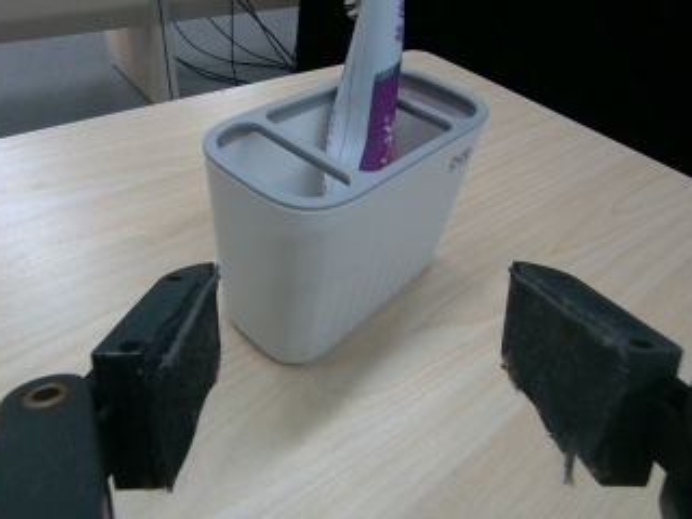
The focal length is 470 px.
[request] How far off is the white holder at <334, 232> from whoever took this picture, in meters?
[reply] 0.189 m
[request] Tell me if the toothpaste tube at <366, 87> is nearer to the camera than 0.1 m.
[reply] nope
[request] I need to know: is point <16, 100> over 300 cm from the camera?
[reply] nope
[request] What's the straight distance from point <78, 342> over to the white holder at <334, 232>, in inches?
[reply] 6.4 in
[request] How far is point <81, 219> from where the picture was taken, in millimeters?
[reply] 318 mm
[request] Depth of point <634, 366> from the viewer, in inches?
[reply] 2.7 in
